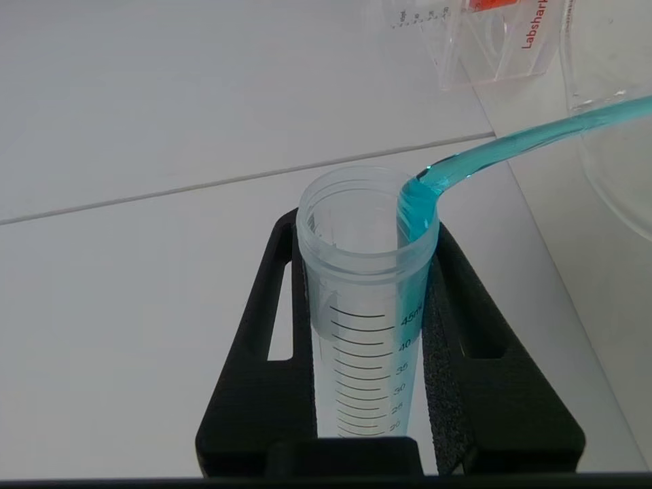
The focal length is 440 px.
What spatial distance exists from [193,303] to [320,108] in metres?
0.226

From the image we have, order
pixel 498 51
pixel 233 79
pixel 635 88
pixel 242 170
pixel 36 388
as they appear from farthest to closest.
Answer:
pixel 233 79 → pixel 242 170 → pixel 36 388 → pixel 498 51 → pixel 635 88

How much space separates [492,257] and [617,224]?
3.65 inches

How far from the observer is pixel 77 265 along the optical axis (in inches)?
15.17

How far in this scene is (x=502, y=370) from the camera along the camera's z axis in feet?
0.244

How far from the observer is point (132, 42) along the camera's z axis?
504mm

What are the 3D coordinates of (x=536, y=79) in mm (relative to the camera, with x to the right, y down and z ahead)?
(156, -121, 320)

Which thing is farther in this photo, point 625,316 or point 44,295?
point 44,295

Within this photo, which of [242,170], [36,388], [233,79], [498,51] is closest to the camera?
[498,51]

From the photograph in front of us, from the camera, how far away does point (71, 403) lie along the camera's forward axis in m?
0.334

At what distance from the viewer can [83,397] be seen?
0.335 m

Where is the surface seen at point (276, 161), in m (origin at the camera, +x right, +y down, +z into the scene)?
(-0.047, -0.078, 0.415)

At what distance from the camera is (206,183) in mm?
411

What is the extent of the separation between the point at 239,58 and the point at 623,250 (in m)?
0.406

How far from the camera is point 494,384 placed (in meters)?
0.072

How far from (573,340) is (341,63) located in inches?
13.43

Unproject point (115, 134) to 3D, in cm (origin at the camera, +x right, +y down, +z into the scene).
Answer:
(-21.5, -11.2, 44.4)

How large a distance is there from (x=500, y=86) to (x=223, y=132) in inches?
10.26

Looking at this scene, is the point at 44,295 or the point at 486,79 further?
the point at 44,295

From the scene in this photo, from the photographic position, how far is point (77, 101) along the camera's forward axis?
1.543 ft

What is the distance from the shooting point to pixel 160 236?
1.280 ft

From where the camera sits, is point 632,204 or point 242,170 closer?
point 632,204

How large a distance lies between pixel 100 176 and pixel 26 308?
5.34 inches
